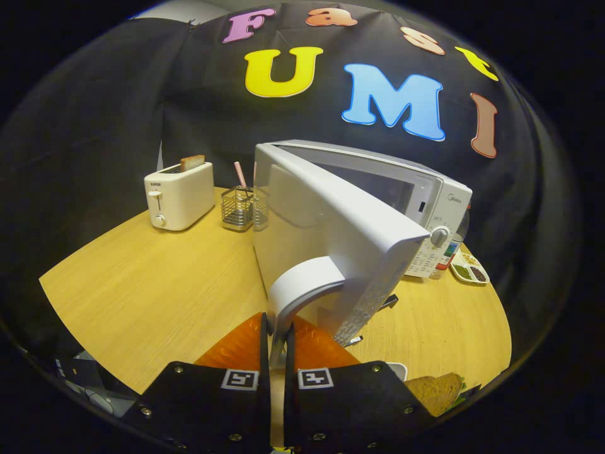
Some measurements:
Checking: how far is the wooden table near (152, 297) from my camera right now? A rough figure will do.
Approx. 28 cm
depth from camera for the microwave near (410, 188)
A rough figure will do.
Approx. 33 cm
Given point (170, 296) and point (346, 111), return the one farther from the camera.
Point (346, 111)
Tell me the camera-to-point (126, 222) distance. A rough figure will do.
Approx. 48 cm
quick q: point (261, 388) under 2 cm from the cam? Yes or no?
No
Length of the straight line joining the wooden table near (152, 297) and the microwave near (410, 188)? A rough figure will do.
Approx. 52 cm
